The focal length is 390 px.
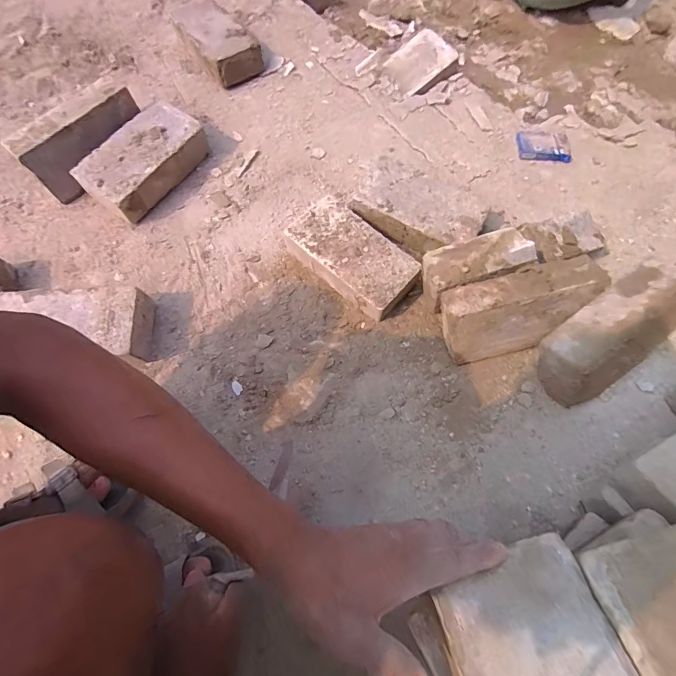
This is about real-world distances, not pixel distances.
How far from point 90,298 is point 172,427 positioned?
0.41 metres

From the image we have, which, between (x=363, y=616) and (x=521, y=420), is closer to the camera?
(x=363, y=616)

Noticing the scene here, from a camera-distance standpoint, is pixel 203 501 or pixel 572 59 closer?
pixel 203 501

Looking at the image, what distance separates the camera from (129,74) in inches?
32.04

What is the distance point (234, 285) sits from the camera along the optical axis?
651 mm

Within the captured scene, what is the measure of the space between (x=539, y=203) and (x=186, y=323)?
65.6cm

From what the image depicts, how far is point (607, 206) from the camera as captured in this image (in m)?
0.69

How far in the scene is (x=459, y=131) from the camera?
2.490 feet

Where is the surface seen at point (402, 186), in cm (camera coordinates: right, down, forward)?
(10.8, -25.2, 64.2)

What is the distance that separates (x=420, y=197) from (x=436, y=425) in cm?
36.7

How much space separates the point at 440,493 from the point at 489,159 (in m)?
0.61

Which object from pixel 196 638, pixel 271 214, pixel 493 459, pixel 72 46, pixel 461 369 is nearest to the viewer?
pixel 196 638

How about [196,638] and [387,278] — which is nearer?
[196,638]

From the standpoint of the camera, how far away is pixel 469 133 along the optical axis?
29.68 inches

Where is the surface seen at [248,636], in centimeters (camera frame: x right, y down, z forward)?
(-10.4, 34.6, 44.6)

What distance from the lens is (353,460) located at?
0.54 metres

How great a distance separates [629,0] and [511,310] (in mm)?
968

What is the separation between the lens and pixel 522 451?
0.51 meters

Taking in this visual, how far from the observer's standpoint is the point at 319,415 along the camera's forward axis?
0.57 metres

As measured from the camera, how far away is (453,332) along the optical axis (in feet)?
1.75

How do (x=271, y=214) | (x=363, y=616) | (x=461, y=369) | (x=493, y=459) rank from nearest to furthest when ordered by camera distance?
(x=363, y=616) < (x=493, y=459) < (x=461, y=369) < (x=271, y=214)

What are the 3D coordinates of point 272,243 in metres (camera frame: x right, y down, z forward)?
(-0.116, -0.167, 0.682)

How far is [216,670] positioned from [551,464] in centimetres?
42.7
